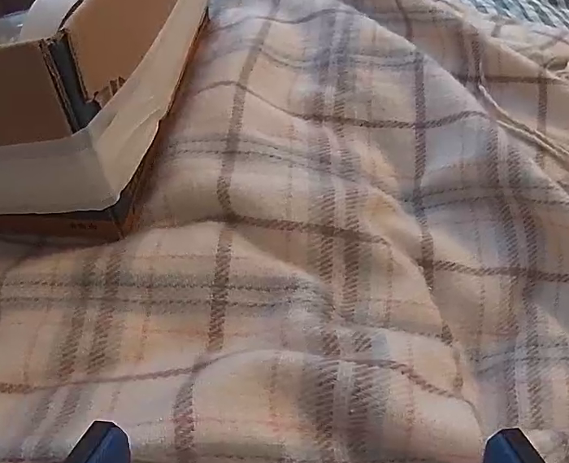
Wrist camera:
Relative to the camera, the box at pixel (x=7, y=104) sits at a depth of 6 in.
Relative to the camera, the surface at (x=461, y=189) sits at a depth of 10 in.
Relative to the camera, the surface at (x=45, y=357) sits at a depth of 7 in.
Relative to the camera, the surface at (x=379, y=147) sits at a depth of 11 in.
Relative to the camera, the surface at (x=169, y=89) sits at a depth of 10 in.
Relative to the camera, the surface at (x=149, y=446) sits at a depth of 6 in.
